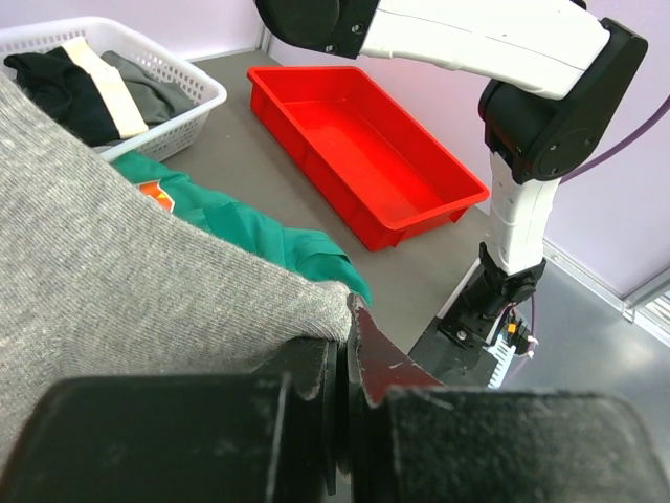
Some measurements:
What's the distance to the point at (28, 233) from the camera position?
about 4.5 inches
Is the point at (42, 374) less than 11 inches out from the lens?
yes
At what distance from the camera does the point at (261, 43) appear?
about 40.2 inches
